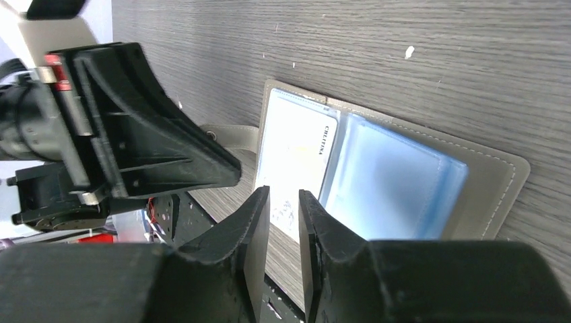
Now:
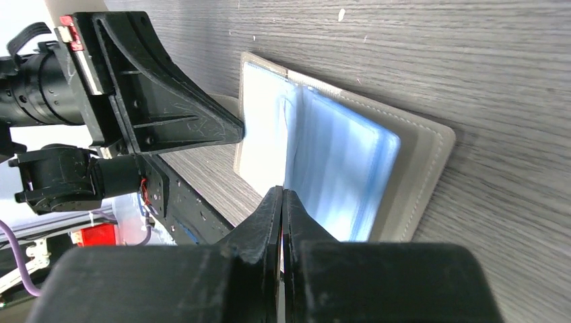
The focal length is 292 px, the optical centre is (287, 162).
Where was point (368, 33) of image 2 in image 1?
[444, 76]
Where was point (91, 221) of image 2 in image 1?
[89, 232]
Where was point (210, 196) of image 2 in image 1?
hidden
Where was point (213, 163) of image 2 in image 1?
[233, 190]
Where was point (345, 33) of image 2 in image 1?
[412, 74]
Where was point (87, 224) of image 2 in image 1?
[86, 234]
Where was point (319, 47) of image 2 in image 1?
[377, 84]
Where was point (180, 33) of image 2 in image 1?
[203, 49]
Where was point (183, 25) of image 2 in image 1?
[207, 41]
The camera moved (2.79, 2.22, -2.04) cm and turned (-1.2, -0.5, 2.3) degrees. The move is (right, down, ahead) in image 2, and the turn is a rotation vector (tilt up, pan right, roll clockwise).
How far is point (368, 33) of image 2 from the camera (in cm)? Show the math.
In image 1: (444, 76)
Lens distortion: small
Corrected for the turn = (444, 76) rotated by (1.2, 0.5, -2.3) degrees = (445, 63)
Parallax in x = 445 - 368 = 77 px
Pixels from centre = 445 - 287 = 158 px
Depth = (focal length · move right - pixels from centre · move ahead) / parallax = (292 · 2.79 - 158 · (-2.04)) / 77 = (814.68 - (-322.32)) / 77 = 1137 / 77 = 14.8 cm
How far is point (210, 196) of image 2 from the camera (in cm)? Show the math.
In image 1: hidden, so can't triangulate
Depth ≈ 31.5 cm
